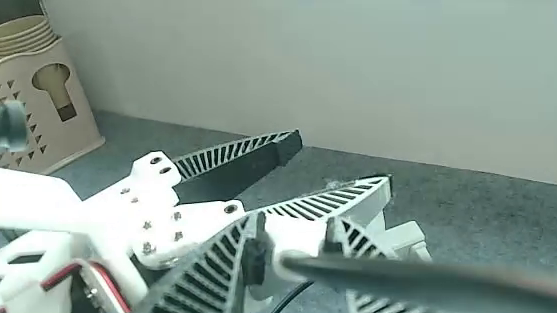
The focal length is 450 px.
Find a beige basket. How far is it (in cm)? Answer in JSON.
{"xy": [61, 125], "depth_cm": 57.9}
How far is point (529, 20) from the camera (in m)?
0.417
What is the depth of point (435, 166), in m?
0.525
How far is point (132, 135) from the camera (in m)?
0.638
